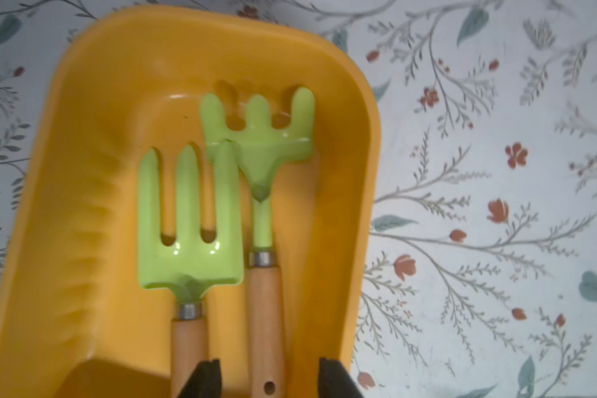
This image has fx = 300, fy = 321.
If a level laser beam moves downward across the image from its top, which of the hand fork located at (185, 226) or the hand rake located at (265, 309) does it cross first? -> the hand fork
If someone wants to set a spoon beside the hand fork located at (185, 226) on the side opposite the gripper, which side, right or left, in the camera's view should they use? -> left
